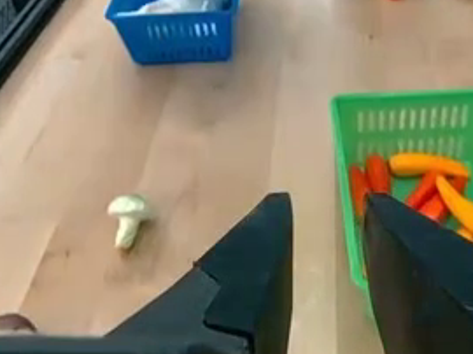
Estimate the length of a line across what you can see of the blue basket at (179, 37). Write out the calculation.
Physical size ≈ 12.1 cm
Edge pixels: (111, 2), (237, 2)
Apparent size = 237 - 111 = 126 px
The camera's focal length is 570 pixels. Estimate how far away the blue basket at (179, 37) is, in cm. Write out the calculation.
Distance = focal length · physical size / apparent size = 570 · 12.1 / 126 = 54.7 cm
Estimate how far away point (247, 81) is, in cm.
49.6
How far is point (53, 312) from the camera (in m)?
0.33
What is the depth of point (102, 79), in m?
0.51
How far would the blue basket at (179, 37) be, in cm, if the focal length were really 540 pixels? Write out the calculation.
Distance = focal length · physical size / apparent size = 540 · 12.1 / 126 = 51.9 cm
